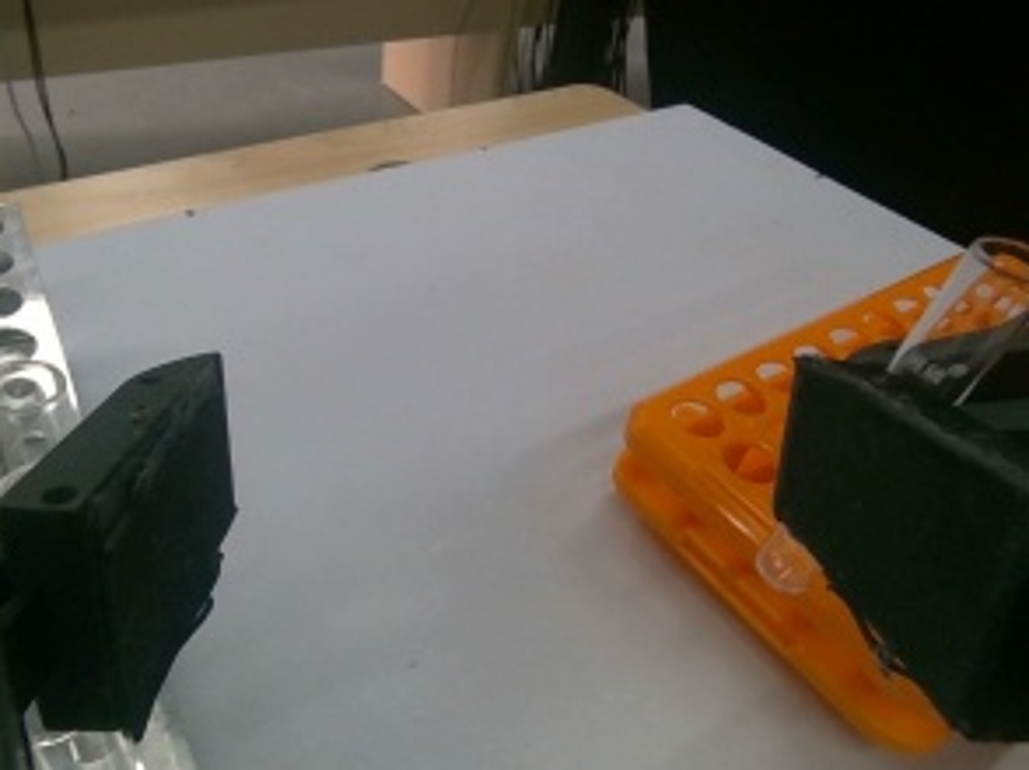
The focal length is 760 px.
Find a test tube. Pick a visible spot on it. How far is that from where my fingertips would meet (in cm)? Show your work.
Where the fingertips would meet: pixel (494, 402), depth ≈ 11.2 cm
Test tube: pixel (1006, 274), depth ≈ 13.4 cm
Forward = object depth − fingertip depth = 13.4 − 11.2 = 2.2 cm
Right of the fingertips ≈ 9.3 cm
Down from the fingertips ≈ -2.2 cm
Distance = √(forward² + right² + down²) = √(2.2² + 9.3² + (-2.2)²) = 9.8 cm
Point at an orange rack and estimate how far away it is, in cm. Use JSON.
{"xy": [698, 463], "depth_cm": 24.0}
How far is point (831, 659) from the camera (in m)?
0.222
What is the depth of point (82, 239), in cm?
38.9
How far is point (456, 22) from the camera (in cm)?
166.8
